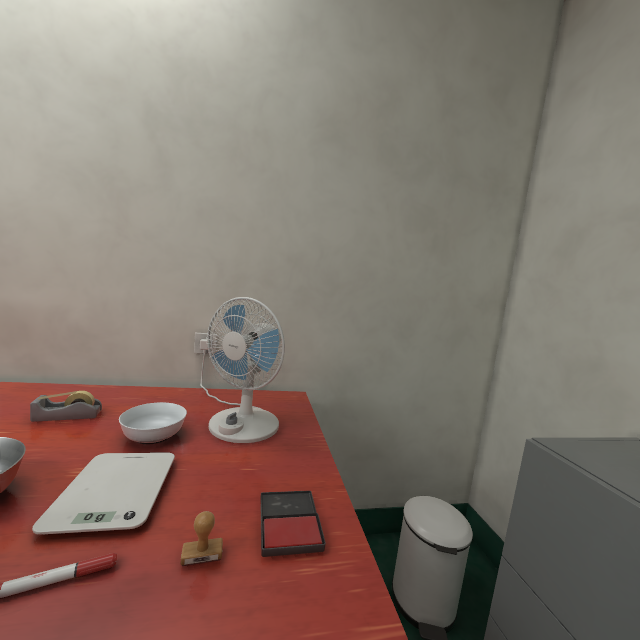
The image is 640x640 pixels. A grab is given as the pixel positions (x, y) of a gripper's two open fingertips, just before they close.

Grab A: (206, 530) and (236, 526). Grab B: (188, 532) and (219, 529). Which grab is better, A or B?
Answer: B

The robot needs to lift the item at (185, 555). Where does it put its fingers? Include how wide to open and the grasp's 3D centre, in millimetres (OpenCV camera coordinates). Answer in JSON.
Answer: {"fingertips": [[182, 536], [223, 527]], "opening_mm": 62, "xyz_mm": [-187, 341, 480]}

